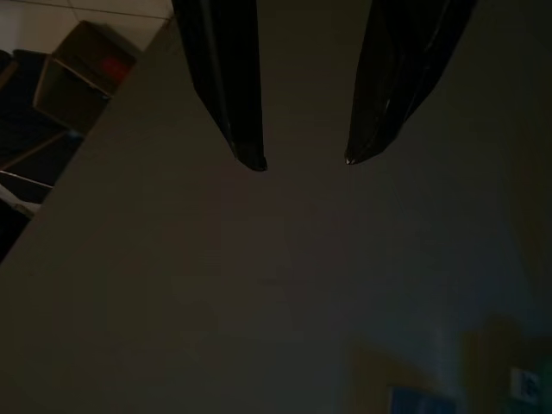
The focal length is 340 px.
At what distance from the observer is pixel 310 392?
0.223 meters

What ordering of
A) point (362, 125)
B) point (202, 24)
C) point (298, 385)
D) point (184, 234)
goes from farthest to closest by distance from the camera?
point (184, 234), point (298, 385), point (362, 125), point (202, 24)

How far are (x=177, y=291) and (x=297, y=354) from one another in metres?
0.100

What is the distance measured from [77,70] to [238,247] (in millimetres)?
919

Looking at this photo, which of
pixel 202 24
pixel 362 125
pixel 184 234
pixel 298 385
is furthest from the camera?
pixel 184 234

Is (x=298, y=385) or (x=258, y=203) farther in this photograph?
(x=258, y=203)

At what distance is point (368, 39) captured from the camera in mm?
80

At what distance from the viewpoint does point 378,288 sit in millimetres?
255

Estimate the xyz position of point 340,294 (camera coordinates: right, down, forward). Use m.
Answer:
(0.047, 0.061, 0.254)

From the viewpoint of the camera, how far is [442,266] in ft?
0.861

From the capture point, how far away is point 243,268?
26.6 cm

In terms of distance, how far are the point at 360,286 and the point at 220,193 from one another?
14.0cm

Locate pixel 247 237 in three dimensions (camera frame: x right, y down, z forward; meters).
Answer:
(-0.023, 0.020, 0.278)

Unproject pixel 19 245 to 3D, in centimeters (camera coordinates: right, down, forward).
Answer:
(-21.5, 2.7, 28.3)

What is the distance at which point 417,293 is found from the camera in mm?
253

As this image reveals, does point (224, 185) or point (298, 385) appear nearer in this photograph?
point (298, 385)

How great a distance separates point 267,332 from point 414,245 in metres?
0.134

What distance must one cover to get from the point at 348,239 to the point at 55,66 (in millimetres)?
1101

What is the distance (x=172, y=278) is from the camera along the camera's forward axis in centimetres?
26.3

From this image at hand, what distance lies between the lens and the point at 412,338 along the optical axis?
23.8cm

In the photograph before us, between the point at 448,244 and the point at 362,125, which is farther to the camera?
the point at 448,244

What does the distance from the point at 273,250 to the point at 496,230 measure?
181mm

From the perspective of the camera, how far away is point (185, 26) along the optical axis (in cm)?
6.5
